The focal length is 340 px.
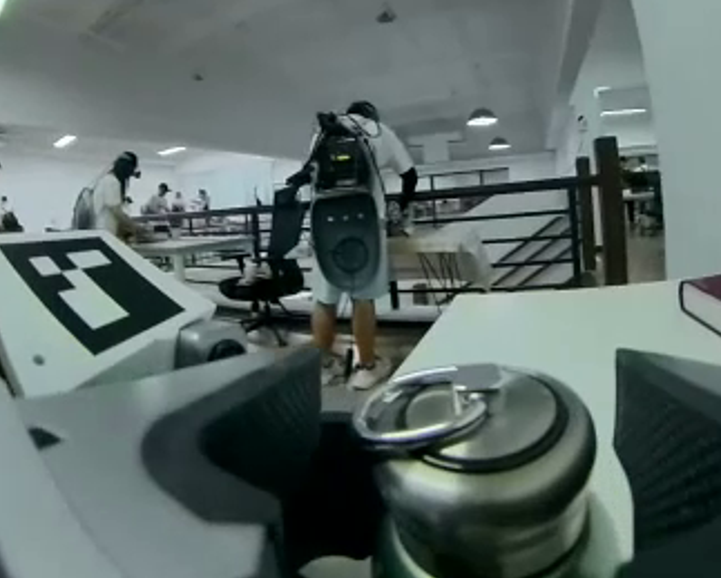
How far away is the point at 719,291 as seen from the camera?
0.838ft

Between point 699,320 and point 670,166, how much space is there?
2.493 ft

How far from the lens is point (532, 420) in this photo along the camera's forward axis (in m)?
0.071

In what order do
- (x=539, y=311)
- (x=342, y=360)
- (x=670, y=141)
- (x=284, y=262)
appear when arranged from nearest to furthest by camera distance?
1. (x=539, y=311)
2. (x=670, y=141)
3. (x=342, y=360)
4. (x=284, y=262)

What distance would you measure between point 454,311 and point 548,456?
0.513 m

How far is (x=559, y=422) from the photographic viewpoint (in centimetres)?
6.9

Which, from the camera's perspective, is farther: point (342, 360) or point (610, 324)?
point (342, 360)

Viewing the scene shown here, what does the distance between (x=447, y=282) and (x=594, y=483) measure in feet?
6.518

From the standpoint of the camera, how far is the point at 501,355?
0.377 m

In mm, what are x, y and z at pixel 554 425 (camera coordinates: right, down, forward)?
(41, 33, 69)

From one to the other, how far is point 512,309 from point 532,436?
49.4cm

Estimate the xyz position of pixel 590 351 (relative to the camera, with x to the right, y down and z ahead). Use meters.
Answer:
(0.248, 0.085, 0.329)

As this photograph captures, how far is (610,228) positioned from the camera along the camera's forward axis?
1.828 metres

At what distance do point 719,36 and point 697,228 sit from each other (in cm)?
50.1

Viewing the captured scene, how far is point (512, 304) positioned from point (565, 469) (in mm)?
515

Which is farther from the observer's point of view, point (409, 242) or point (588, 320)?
point (409, 242)

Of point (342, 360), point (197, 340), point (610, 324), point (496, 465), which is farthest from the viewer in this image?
point (342, 360)

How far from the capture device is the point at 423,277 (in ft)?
6.961

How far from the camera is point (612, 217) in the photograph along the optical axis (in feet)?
5.885

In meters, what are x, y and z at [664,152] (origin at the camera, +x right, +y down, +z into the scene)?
(0.929, -0.375, 0.704)

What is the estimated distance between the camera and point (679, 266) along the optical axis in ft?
2.413

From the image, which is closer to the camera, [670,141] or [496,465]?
[496,465]

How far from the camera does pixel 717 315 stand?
0.821 ft
